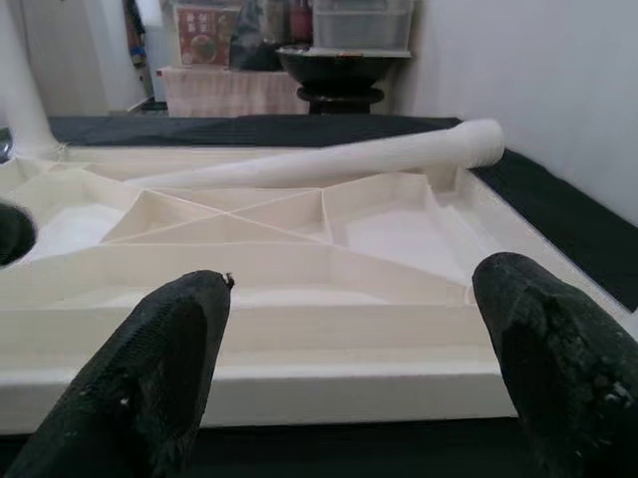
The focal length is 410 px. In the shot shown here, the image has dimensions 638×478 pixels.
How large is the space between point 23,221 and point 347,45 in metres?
0.972

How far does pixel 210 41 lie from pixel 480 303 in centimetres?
123.4

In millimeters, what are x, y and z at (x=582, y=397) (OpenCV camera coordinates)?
(42, 26, 63)

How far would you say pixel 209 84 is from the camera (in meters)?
1.179

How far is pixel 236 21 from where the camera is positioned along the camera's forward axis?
1118 millimetres

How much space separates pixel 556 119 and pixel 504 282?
48.1 centimetres

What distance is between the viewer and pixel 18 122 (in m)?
0.418

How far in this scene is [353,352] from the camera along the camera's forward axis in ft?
0.514

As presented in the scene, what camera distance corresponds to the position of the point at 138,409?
0.062 metres

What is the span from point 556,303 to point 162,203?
0.263m

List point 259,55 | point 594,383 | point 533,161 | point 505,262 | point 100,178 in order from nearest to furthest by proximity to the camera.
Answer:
1. point 594,383
2. point 505,262
3. point 100,178
4. point 533,161
5. point 259,55

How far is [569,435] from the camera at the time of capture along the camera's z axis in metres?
0.065

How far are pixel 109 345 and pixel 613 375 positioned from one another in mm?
78

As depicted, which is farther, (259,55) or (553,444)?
(259,55)

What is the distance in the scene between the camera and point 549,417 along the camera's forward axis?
0.070m

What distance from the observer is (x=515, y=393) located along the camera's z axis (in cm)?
8.1

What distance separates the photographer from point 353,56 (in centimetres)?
90.7

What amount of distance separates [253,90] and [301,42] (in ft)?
0.724

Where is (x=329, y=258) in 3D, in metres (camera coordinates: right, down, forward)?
(0.007, 0.013, 0.223)

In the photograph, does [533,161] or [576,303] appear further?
[533,161]

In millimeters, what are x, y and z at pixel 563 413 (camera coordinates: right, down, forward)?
(41, 30, 66)

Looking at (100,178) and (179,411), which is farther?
(100,178)

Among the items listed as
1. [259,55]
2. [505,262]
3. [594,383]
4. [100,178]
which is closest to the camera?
[594,383]
